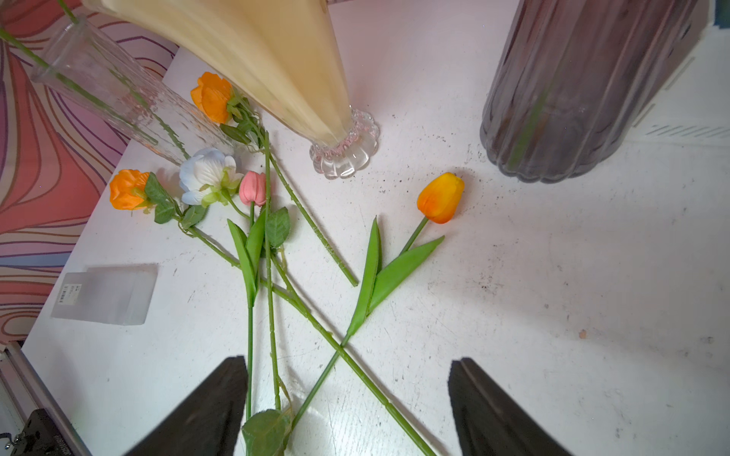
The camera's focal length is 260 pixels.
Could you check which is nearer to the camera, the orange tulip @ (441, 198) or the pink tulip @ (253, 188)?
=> orange tulip
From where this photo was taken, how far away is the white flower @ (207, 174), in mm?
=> 335
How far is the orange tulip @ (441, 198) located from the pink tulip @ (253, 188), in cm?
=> 23.1
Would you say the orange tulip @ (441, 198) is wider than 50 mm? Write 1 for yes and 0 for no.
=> 0
